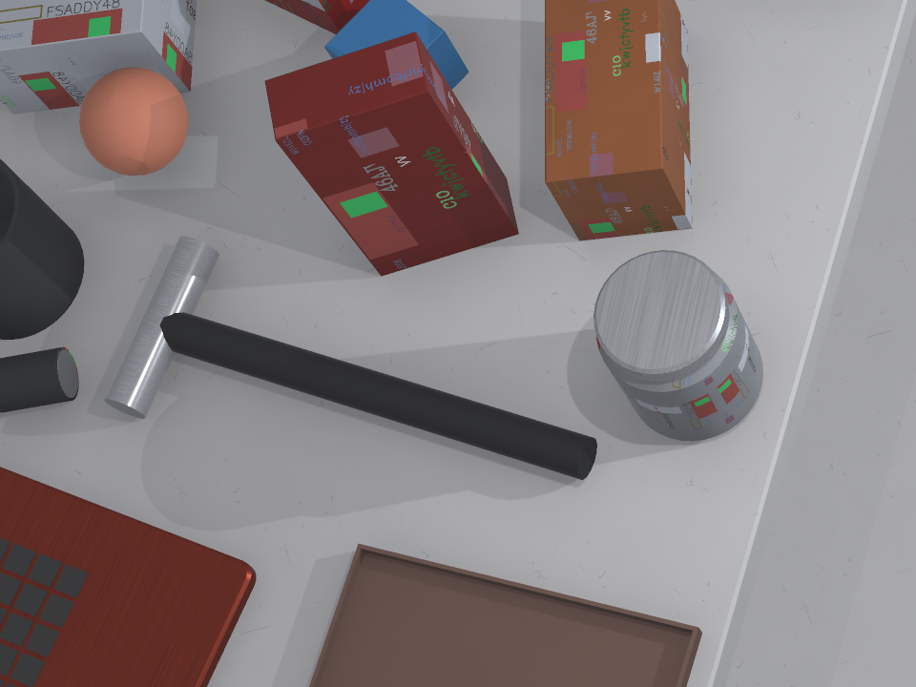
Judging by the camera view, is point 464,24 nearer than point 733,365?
No

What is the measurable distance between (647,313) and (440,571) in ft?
0.659

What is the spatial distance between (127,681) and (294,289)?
25.6cm

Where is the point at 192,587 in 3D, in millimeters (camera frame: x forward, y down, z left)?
(1464, 140, 153)

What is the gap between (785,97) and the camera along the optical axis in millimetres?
1487

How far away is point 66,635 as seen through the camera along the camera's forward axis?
58.08 inches

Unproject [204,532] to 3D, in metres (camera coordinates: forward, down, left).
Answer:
(1.488, 0.111, 0.148)

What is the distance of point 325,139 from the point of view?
1366mm

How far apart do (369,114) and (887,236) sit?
3.636 feet

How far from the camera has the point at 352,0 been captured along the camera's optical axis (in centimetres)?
157.9

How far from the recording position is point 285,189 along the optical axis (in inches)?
61.48

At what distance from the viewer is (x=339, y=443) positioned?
1.485 m

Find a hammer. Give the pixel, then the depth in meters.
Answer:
(319, 375), 1.477 meters

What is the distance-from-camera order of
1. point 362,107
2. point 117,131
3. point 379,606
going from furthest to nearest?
point 117,131
point 379,606
point 362,107

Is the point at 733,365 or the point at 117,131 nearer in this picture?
the point at 733,365

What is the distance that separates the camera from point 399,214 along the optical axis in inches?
57.26

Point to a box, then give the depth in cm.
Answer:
(392, 154), 139.3 cm

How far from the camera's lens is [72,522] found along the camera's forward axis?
150.2 cm

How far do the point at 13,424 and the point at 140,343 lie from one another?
0.334ft
